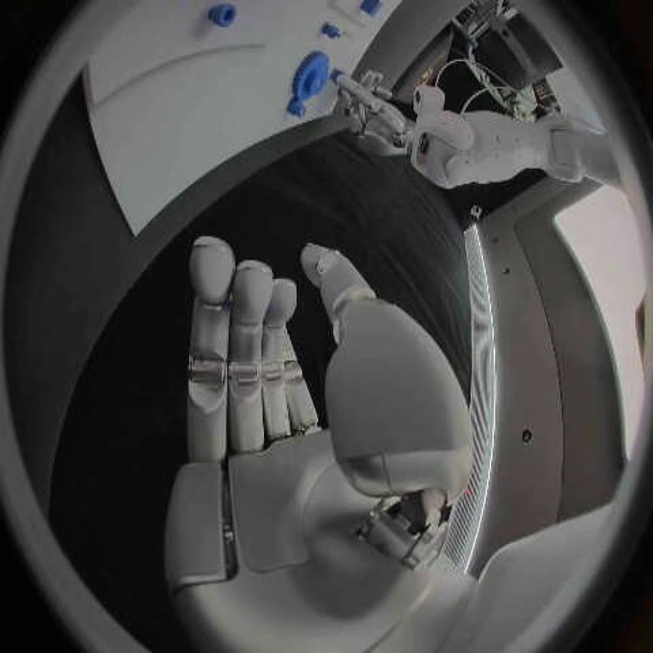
[INFO] Euclidean the spot at [436, 226]–the spot at [297, 129] (m): 1.953
[INFO] distance from camera to the spot at [396, 176] (m): 1.409
[INFO] est. distance the spot at [396, 176] to the spot at [161, 246] (m): 1.849
[INFO] farther one between the spot at [297, 129] and the spot at [189, 207]: spot at [297, 129]
[INFO] the spot at [161, 246] camera distance (m): 0.168
[INFO] distance camera to the spot at [306, 120] (m): 0.249
[INFO] spatial distance the spot at [325, 184] to the spot at [189, 207] (m): 0.921
[INFO] the spot at [325, 184] depth value (m): 0.915
